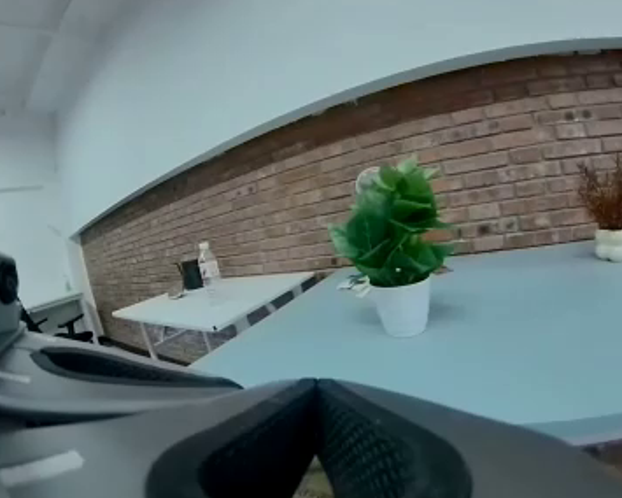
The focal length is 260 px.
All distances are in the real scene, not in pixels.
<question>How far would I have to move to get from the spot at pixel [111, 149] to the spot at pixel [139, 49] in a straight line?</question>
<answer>Approx. 0.76 m.</answer>
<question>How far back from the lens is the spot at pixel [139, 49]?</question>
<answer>Approx. 1.37 m.</answer>
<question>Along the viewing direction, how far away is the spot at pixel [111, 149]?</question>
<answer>Approx. 1.68 m.</answer>
